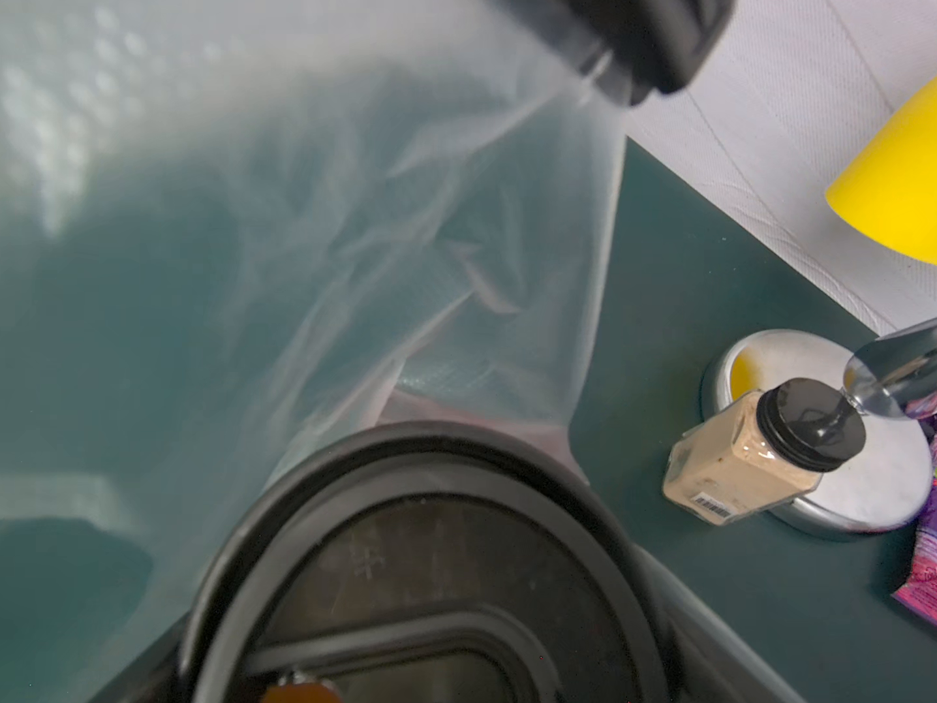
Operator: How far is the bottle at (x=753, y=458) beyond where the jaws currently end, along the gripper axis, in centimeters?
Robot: 13.2 centimeters.
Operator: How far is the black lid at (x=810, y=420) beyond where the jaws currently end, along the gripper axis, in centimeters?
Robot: 12.4 centimeters.
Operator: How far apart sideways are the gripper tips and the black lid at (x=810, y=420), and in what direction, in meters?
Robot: Right 0.189 meters.
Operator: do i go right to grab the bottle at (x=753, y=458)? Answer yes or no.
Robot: Yes.
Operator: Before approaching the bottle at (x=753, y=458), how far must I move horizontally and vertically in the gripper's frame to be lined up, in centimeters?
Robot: Right 17.6 centimeters, down 5.5 centimeters.
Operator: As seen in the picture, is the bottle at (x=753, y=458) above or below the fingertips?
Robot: Above.
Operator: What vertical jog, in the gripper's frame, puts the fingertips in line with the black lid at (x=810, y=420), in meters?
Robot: Down 0.027 meters.
